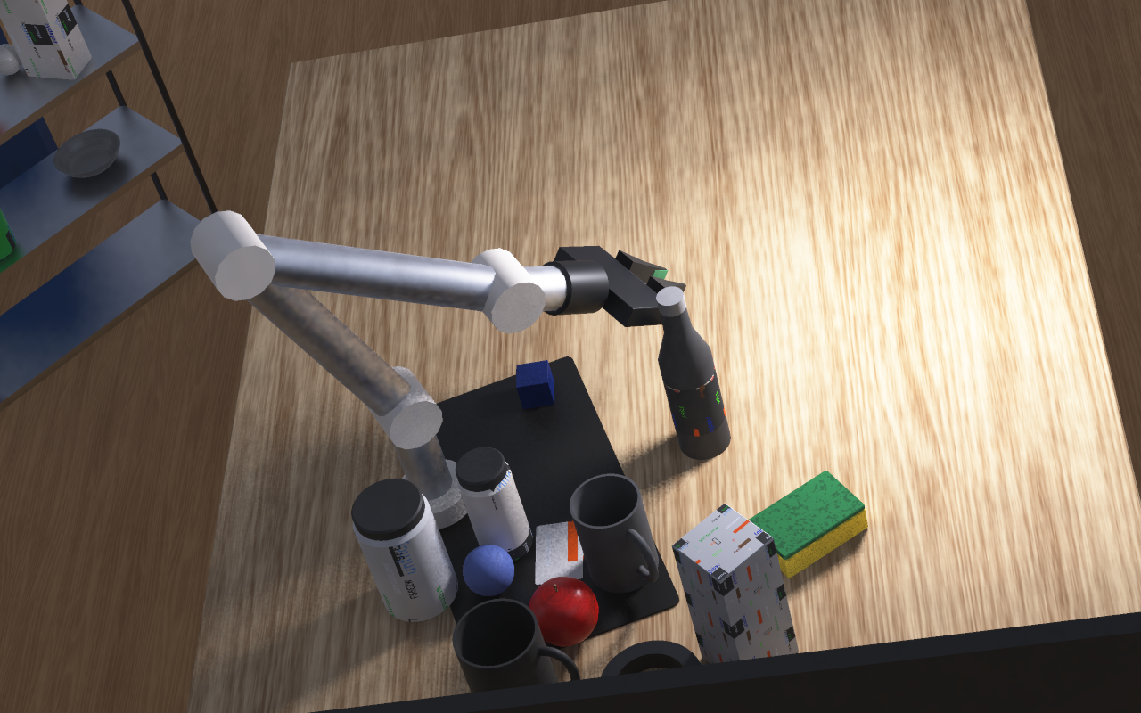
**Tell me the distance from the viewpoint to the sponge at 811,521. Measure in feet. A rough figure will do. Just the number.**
8

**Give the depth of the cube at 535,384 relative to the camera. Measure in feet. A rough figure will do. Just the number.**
9

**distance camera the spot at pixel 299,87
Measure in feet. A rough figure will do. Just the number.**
11

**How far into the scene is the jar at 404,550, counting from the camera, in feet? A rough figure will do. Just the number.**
8

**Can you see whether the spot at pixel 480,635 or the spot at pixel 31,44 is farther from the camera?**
spot at pixel 31,44

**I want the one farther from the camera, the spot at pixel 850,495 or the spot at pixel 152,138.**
spot at pixel 152,138

